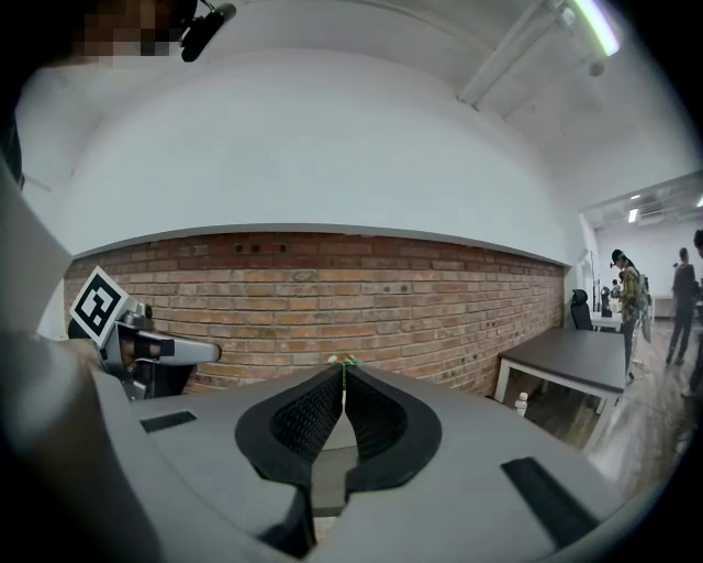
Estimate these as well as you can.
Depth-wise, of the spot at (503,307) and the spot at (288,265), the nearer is the spot at (288,265).
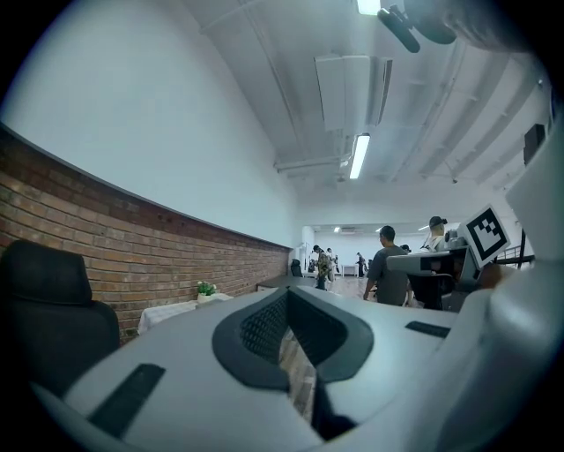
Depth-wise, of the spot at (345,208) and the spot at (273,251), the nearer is the spot at (273,251).
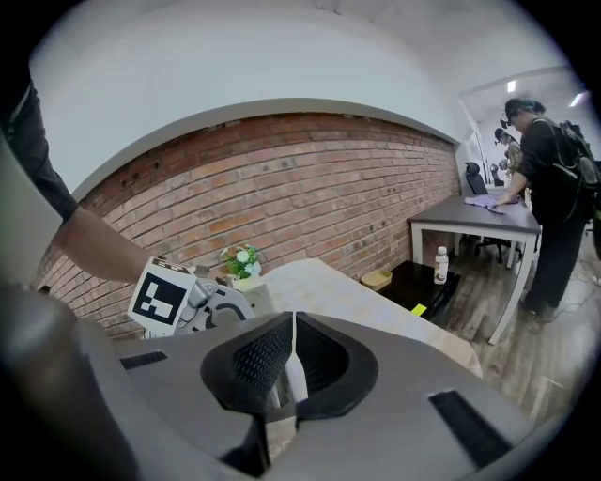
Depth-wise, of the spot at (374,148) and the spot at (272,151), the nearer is the spot at (272,151).
